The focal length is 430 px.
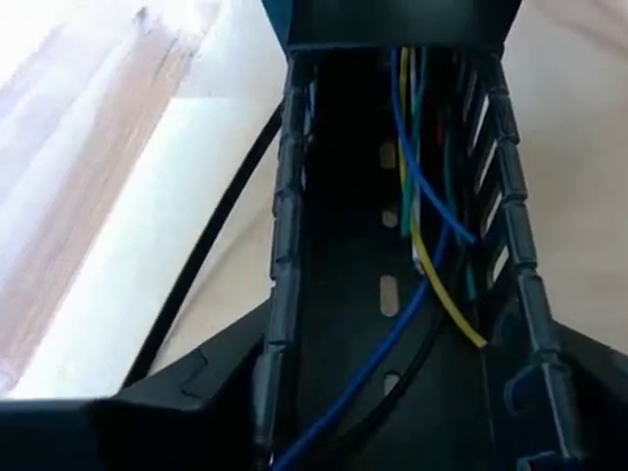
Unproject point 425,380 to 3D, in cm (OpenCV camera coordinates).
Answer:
(2.9, 3.7, 10.6)

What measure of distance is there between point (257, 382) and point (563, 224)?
113 millimetres

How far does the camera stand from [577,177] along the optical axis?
0.461 feet

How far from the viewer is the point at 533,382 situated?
75mm

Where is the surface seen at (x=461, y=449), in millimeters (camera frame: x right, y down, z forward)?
(35, 51, 98)

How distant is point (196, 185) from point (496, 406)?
13.4 centimetres

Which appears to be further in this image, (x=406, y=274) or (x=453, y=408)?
(x=406, y=274)

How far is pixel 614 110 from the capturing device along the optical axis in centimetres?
15.2

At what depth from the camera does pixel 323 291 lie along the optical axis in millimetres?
123

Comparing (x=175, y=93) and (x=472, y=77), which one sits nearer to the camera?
(x=472, y=77)

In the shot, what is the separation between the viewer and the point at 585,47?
0.564ft

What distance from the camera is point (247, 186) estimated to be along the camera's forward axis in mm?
169

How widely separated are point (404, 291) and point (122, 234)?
112 mm

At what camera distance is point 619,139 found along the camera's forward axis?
145mm

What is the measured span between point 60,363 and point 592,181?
0.620 feet

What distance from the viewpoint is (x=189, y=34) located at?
0.769ft

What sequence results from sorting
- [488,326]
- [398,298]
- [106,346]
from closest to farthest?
1. [488,326]
2. [398,298]
3. [106,346]

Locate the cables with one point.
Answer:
(431, 196)
